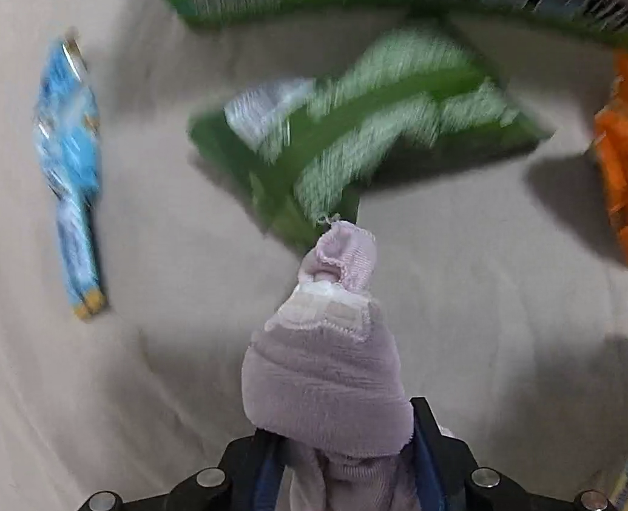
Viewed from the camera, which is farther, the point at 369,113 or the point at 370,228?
the point at 370,228

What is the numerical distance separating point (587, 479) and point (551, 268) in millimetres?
127

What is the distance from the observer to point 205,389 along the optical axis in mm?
171

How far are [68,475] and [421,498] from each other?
24.0 cm

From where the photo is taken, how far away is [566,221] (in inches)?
6.09

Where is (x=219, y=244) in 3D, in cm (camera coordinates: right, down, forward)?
(-4.5, -0.6, 17.5)

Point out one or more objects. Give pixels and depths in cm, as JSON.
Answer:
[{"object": "green snack bag", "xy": [372, 127], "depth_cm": 14.1}, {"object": "light blue packet", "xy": [68, 164], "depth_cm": 18.0}]

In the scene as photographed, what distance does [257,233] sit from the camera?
0.566 feet

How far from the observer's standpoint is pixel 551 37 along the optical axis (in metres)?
0.157

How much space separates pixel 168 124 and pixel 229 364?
12.9cm

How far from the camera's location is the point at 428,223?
0.536ft

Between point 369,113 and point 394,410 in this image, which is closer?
point 394,410

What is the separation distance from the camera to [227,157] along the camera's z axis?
0.160 metres

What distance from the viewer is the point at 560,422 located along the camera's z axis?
148 millimetres

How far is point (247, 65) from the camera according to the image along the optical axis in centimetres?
17.9

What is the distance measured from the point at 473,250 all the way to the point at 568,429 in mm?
111

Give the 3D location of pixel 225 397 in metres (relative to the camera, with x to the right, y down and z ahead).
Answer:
(-0.044, 0.068, 0.170)

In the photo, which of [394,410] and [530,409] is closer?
[394,410]
